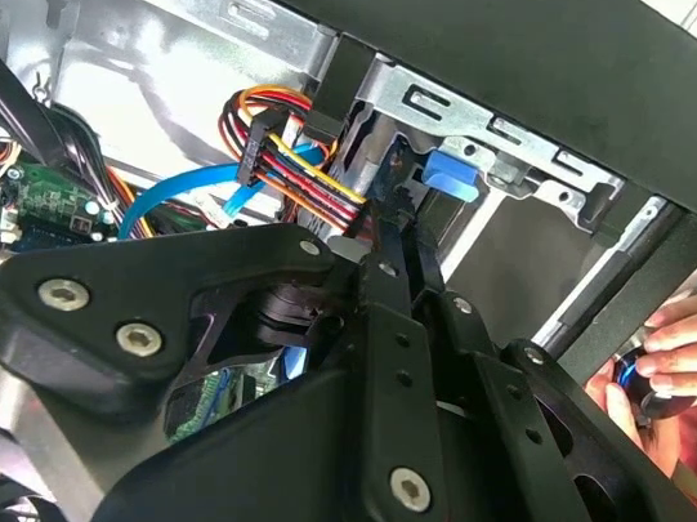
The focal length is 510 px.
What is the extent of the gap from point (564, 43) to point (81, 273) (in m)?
0.11

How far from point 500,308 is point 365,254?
127 millimetres

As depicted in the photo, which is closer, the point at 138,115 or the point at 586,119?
the point at 586,119

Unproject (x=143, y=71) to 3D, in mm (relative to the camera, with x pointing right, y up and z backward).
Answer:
(-111, 103, -278)

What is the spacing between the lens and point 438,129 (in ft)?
0.44

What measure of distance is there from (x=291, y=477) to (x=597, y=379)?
0.40 metres

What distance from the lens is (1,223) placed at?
0.967 feet

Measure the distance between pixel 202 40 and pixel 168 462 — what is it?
0.26 metres

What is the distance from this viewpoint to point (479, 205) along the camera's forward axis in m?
0.16

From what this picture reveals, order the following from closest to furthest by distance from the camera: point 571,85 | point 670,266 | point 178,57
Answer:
point 571,85, point 670,266, point 178,57

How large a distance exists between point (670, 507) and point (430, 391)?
0.05 m

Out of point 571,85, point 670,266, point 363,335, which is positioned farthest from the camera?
point 670,266

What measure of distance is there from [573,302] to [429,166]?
7.0 cm

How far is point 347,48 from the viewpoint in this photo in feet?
0.40

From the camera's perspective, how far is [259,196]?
0.32 m

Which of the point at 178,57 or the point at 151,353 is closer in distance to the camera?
the point at 151,353

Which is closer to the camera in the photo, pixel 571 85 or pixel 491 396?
pixel 491 396

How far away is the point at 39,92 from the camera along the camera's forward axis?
0.22 m

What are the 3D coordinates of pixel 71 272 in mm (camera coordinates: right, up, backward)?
(-40, -2, -74)

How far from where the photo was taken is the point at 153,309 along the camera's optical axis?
76 millimetres

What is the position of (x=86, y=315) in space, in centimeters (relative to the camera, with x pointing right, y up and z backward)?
(-3.5, -0.7, -6.9)

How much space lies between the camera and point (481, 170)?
15.2cm

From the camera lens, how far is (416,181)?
15.7 centimetres
